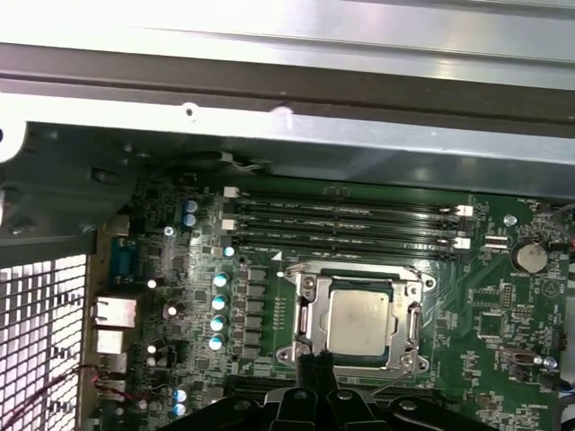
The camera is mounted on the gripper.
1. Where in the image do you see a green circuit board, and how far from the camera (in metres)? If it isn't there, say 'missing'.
x=503, y=313, 0.240 m
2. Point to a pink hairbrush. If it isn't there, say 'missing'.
missing
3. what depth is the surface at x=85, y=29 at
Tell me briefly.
The depth at the surface at x=85, y=29 is 0.263 m.
